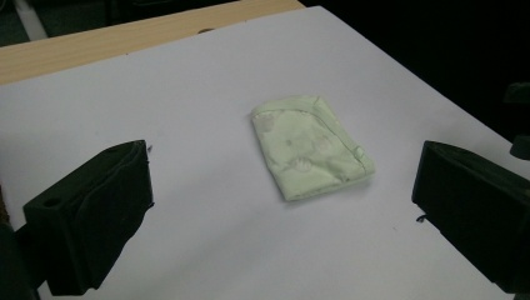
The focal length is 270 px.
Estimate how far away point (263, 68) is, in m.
0.400
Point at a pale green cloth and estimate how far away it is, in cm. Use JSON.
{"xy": [316, 160], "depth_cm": 29.7}
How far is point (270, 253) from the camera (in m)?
0.247
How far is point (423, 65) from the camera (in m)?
0.580
